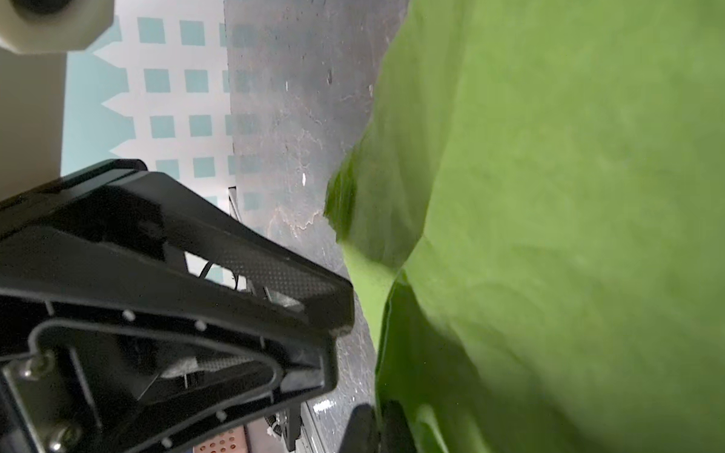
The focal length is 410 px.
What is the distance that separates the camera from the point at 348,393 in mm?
214

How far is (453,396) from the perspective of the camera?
105mm

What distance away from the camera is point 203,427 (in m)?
0.11

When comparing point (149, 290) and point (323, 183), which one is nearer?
point (149, 290)

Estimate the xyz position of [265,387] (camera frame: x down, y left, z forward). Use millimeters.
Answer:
(38, 24, 106)

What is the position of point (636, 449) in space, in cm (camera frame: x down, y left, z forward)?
(3.3, -4.4, 6.5)

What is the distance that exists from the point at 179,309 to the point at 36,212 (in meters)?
0.05

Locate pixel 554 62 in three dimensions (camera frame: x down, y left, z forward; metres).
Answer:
(-0.023, -0.029, 0.058)

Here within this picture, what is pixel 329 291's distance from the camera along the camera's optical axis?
0.12 metres

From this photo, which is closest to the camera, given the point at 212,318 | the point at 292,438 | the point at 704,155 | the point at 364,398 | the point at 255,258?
the point at 704,155

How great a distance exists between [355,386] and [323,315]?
0.09 meters

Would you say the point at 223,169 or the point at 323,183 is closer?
the point at 323,183

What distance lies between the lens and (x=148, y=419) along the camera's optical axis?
116mm

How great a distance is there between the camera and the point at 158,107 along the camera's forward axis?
576 millimetres

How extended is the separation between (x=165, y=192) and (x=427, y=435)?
0.10m

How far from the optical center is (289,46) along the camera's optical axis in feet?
0.79

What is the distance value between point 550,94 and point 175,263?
12.2cm

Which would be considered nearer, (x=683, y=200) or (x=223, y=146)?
(x=683, y=200)

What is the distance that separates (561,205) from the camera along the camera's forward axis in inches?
2.44

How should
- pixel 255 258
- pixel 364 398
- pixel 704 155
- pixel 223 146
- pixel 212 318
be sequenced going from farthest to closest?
pixel 223 146 > pixel 364 398 > pixel 255 258 > pixel 212 318 > pixel 704 155

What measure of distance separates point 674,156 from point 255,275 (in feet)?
0.35

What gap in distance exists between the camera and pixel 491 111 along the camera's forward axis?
0.231ft
